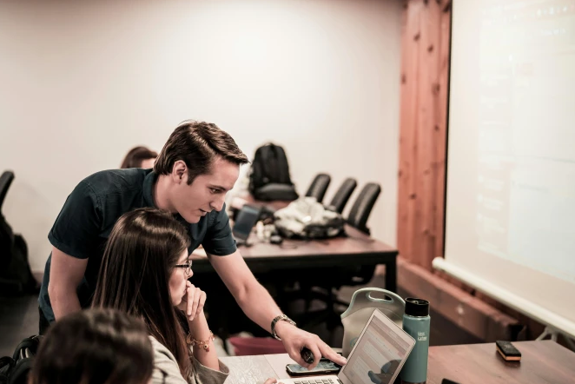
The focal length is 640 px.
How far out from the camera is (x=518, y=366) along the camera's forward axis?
77.1 inches

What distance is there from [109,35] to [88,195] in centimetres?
422

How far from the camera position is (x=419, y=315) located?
175cm

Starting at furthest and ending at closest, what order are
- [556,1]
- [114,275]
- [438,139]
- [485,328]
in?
[438,139] > [485,328] > [556,1] > [114,275]

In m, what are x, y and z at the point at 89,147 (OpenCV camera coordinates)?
(-1.79, -0.40, 5.79)

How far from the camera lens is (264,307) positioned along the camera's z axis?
2.06 metres

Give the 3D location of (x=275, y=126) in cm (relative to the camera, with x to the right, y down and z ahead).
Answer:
(-11, -63, 613)

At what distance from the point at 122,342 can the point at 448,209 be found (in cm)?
344

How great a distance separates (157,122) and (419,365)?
4.56 meters

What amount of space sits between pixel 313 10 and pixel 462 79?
7.81 feet

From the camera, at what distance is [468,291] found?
467cm

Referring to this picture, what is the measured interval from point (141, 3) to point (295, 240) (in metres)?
2.93

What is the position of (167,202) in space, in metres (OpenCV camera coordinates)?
(-0.37, 0.03, 1.94)

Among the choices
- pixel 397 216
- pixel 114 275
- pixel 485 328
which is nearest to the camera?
pixel 114 275

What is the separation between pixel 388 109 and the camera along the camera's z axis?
628cm

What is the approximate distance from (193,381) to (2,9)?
15.8 feet

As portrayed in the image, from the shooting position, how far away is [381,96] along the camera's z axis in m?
6.26

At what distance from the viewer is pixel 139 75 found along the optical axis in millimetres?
5800

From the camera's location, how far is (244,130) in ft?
19.9

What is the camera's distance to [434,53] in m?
5.16

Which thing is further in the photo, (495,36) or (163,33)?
(163,33)

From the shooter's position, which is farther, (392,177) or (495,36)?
(392,177)
